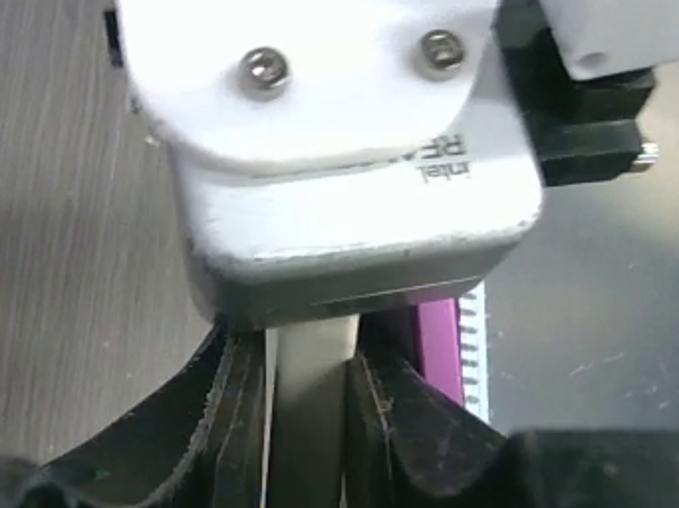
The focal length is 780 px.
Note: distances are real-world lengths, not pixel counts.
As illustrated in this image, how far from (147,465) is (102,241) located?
324mm

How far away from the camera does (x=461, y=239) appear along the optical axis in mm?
84

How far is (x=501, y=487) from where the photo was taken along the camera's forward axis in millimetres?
38

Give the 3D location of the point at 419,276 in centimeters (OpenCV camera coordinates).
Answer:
(0.9, 0.3, 9.3)

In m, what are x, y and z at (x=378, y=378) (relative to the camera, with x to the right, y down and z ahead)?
(0.005, 0.016, 0.105)

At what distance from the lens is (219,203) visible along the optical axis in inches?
3.23

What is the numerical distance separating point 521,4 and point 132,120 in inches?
13.61

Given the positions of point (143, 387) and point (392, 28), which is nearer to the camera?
point (392, 28)

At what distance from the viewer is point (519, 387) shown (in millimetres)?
497

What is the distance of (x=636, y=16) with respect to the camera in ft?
0.255

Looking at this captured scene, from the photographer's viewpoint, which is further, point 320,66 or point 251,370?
point 251,370

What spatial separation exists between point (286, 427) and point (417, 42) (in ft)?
0.190

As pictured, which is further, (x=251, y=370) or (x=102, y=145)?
(x=102, y=145)

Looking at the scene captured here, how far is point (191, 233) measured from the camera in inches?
3.28

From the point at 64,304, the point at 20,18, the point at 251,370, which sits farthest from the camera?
the point at 20,18

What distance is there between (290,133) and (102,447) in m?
0.038

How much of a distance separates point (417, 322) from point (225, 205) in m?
0.053

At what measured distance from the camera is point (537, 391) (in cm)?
50.4

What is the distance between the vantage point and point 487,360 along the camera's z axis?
19.28 inches

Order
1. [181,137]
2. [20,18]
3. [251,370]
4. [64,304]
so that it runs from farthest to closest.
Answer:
[20,18]
[64,304]
[251,370]
[181,137]

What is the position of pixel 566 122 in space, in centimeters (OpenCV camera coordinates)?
(2.6, -1.5, 8.8)

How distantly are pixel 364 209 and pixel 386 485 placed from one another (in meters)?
0.029

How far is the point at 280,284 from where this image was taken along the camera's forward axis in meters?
0.085
